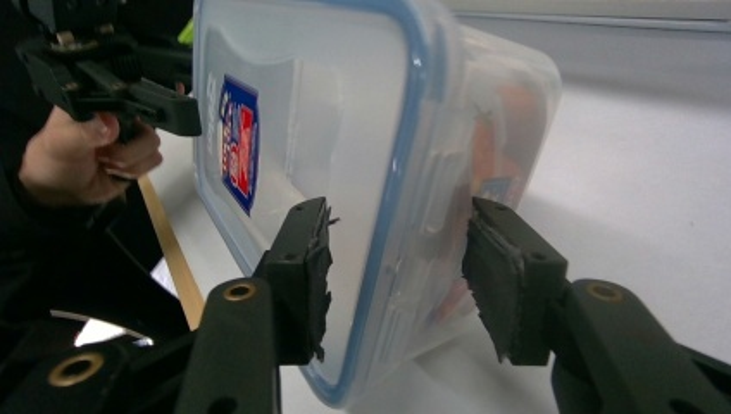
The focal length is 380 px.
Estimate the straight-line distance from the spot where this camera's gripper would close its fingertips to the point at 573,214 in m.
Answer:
0.092

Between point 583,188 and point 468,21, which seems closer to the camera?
point 583,188

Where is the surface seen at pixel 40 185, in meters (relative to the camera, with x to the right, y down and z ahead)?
(-0.252, -0.018, 0.289)

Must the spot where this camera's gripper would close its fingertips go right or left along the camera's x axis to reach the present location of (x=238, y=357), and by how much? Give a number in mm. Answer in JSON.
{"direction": "left", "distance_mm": 26}

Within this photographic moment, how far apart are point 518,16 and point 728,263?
17.2cm

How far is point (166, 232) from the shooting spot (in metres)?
0.342

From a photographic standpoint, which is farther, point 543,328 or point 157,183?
point 157,183

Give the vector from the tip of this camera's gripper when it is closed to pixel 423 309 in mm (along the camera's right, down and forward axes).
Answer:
(9, 23, 4)

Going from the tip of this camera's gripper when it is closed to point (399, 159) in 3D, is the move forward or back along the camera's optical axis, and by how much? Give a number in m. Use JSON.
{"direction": "back", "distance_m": 0.029}

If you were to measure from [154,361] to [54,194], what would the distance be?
0.323 meters

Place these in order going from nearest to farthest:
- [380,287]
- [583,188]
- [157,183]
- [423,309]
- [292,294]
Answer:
[292,294] < [380,287] < [423,309] < [583,188] < [157,183]

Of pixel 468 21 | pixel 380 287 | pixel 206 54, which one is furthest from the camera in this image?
pixel 468 21

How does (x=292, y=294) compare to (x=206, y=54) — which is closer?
(x=292, y=294)

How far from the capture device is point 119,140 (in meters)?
0.268

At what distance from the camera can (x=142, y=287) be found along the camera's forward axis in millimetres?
469

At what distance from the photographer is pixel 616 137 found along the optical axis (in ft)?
0.539

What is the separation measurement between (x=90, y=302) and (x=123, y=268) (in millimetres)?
49

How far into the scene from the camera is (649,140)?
0.156 meters

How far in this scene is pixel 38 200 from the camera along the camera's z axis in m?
0.305

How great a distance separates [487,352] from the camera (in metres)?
0.151

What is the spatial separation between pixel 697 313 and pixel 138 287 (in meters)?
0.524

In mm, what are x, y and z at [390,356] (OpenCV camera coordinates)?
(8, 46, 115)

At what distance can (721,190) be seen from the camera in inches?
5.28

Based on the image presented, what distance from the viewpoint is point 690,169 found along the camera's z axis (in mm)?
143

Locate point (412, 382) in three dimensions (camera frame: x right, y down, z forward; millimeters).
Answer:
(21, 75, 161)

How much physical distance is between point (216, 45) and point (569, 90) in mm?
188

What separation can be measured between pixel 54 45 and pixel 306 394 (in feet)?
0.828
